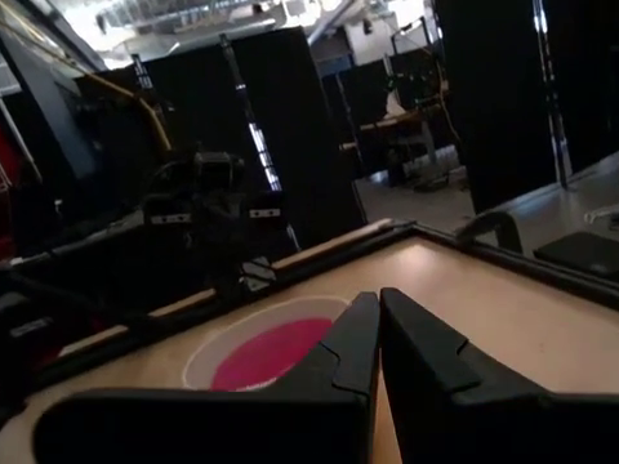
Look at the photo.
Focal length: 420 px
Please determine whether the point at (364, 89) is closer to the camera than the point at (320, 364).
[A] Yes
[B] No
[B] No
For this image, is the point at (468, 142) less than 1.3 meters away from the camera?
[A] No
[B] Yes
[A] No
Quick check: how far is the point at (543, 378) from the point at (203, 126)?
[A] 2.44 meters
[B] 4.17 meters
[A] 2.44 meters
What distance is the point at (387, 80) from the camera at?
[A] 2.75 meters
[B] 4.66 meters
[B] 4.66 meters
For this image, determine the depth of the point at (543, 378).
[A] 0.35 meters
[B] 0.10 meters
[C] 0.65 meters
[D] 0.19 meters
[A] 0.35 meters
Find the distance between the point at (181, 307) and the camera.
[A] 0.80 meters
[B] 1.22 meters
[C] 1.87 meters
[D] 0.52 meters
[A] 0.80 meters
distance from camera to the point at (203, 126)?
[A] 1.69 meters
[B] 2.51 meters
[B] 2.51 meters
